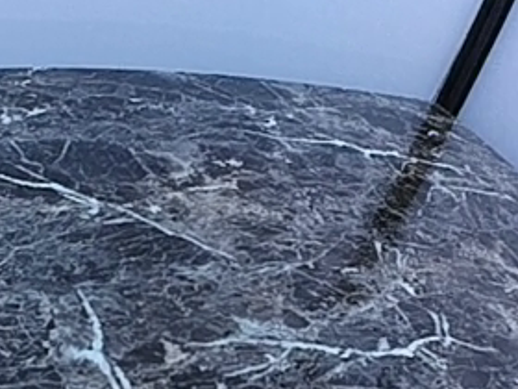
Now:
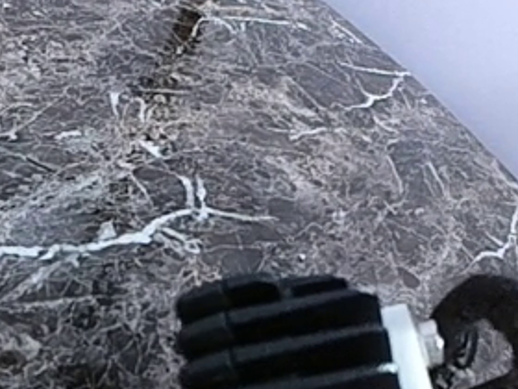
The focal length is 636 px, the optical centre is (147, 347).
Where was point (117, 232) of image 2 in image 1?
[390, 346]
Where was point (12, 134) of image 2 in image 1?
[310, 264]
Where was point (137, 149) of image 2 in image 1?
[398, 287]
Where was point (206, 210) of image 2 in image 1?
[449, 338]
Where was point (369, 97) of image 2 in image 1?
out of view
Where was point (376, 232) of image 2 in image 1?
out of view
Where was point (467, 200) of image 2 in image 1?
out of view
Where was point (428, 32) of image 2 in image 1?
out of view
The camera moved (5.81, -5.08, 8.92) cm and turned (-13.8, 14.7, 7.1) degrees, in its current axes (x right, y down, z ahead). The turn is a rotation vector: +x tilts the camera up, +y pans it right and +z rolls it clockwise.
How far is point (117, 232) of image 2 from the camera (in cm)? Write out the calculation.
Match in image 1: (390, 346)
Lens distortion: too large to triangulate
Depth ≈ 29.0 cm
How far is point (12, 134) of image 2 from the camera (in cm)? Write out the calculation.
Match in image 1: (310, 264)
Lens distortion: too large to triangulate
Depth ≈ 30.3 cm
